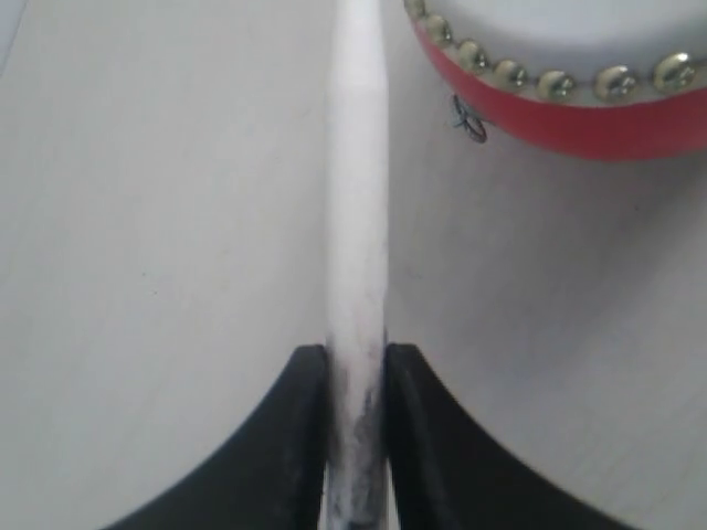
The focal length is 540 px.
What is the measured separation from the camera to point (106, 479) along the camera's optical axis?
38.5 centimetres

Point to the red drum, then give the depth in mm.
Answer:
[574,123], 144 mm

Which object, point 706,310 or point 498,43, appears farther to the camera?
point 706,310

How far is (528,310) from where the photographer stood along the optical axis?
0.764 ft

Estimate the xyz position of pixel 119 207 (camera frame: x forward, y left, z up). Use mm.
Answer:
(373, 158, 23)

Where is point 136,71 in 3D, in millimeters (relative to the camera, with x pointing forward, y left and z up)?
(362, 142, 112)

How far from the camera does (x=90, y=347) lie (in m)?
0.393

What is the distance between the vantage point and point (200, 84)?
0.332m

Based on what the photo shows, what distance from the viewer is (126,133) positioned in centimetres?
36.8

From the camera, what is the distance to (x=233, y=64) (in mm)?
318

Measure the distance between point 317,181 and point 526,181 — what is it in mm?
108

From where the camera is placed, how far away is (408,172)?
0.261 m

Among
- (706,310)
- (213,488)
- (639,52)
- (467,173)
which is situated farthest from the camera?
(467,173)

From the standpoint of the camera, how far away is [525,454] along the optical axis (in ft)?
0.770

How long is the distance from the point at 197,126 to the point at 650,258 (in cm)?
25.5

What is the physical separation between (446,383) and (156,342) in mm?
200

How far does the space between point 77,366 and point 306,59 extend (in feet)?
0.917
